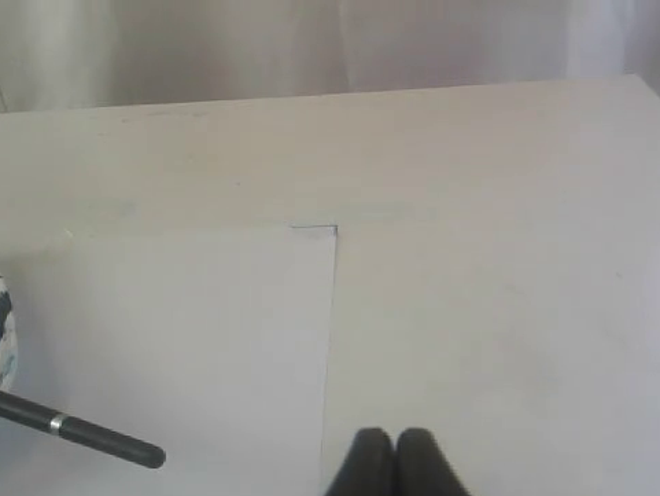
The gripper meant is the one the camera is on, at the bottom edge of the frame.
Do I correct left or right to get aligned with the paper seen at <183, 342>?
That's left.
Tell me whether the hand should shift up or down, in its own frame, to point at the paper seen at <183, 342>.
It's down.
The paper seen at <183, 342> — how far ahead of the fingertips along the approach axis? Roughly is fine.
26 cm along the approach axis.
